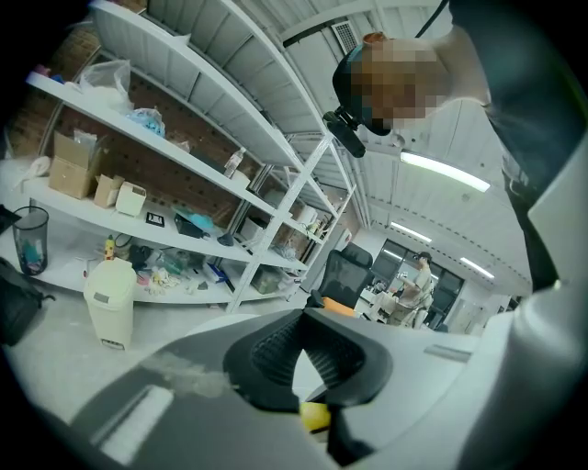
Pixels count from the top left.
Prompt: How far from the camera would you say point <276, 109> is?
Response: 1.00 meters

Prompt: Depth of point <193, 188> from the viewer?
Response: 1.04 meters

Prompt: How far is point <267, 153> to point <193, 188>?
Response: 0.73 meters

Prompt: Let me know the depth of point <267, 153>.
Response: 1.04 meters

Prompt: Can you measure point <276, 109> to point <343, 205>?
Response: 1.37 meters

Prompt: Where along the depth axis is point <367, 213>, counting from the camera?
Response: 3.63 meters

